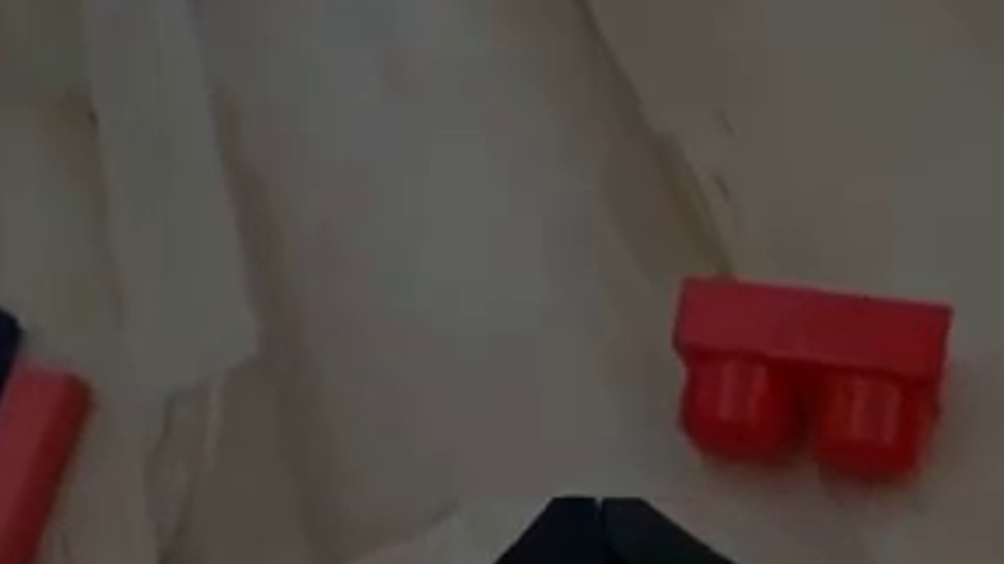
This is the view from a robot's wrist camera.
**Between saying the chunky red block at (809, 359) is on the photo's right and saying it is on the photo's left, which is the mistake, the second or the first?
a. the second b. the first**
a

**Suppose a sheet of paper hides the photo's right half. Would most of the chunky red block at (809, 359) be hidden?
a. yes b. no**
a

